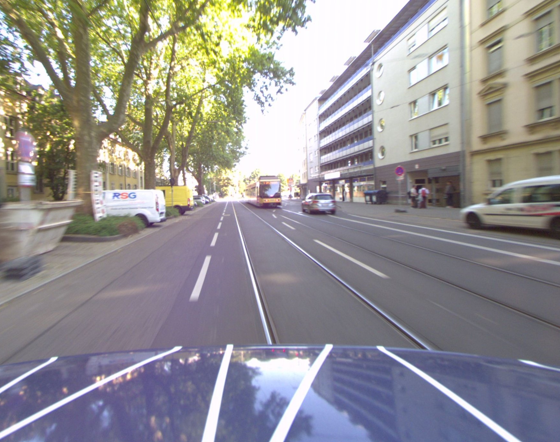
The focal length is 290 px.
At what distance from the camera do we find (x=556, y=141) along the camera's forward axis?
631 inches

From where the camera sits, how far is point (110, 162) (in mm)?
38726

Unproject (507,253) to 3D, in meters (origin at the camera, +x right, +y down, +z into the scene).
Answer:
(5.24, 0.72, 8.09)

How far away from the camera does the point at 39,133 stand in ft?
75.8

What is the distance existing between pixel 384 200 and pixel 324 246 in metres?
23.7

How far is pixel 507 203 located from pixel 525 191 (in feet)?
2.24

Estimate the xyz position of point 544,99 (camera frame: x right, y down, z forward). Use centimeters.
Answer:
(1268, -607, 1648)

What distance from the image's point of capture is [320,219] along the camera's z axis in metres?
17.4

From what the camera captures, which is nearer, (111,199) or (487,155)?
(111,199)

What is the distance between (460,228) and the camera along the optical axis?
12.6 meters

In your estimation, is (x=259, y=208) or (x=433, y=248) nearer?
(x=433, y=248)

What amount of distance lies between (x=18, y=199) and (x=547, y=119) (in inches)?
846

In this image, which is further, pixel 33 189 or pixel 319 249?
pixel 33 189

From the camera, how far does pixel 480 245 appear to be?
29.5 feet

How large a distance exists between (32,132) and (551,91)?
31.6 metres

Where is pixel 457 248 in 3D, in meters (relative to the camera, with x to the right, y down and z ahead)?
(4.49, 0.67, 8.67)

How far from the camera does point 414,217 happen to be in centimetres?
1700

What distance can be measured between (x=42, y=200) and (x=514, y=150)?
1377 inches

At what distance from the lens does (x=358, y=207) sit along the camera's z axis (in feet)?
87.7

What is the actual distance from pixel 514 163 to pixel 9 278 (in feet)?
73.5

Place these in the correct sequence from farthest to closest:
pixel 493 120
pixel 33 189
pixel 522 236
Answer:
pixel 33 189
pixel 493 120
pixel 522 236

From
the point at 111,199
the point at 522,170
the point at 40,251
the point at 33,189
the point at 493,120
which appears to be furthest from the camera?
the point at 33,189

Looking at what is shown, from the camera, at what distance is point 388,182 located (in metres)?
30.7
